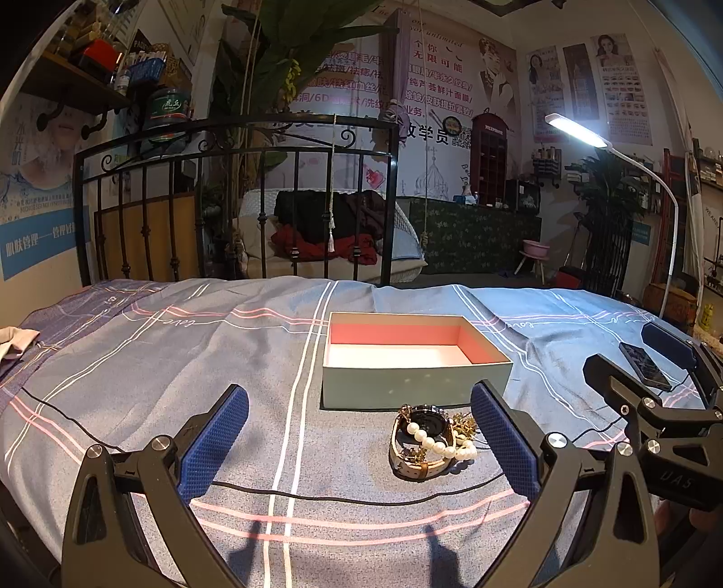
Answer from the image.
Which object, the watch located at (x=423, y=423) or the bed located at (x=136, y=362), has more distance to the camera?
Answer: bed
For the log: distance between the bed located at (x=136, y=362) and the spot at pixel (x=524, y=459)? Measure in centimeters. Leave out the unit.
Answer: 41.4
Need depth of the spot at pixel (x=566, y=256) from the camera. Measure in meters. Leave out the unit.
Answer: 2.477
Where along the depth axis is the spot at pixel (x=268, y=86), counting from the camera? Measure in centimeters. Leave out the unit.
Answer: 142.4
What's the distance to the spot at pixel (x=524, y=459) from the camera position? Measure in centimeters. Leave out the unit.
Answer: 6.1
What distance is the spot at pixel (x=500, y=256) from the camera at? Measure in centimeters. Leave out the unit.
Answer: 278.2
